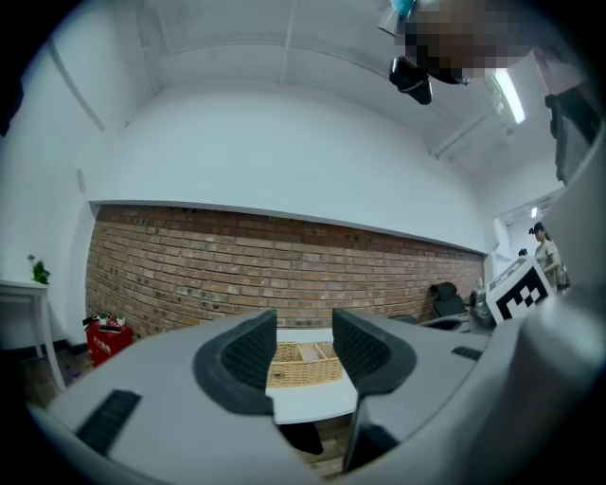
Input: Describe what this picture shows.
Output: A wide-angle view from a gripper shows its two dark jaws in front of a wicker basket on a white surface, with a brick and white wall behind.
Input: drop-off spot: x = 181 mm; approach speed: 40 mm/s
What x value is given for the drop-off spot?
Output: 181 mm
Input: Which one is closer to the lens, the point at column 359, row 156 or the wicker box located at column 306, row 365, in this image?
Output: The wicker box located at column 306, row 365
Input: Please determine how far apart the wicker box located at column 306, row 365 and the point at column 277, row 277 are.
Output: Approximately 54 centimeters
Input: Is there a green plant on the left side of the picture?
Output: Yes, there is a green plant on the left.
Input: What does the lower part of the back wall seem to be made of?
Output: Reddish-brown bricks
